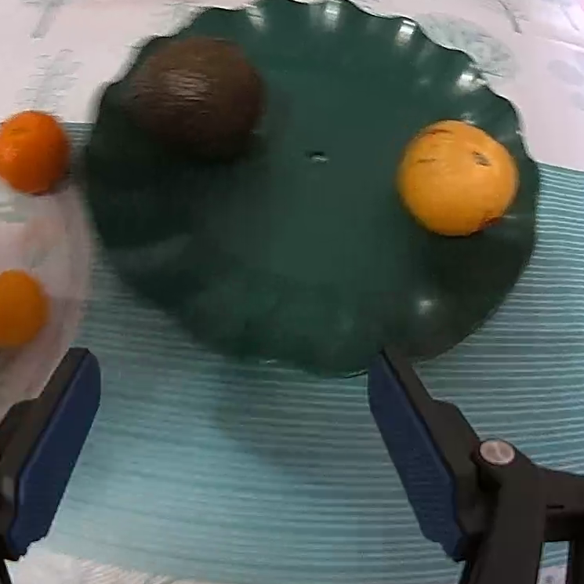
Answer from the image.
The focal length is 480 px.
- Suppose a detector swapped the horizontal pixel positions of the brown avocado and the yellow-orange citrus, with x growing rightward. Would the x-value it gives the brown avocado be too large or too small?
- Too large.
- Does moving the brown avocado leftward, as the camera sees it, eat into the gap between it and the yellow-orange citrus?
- No.
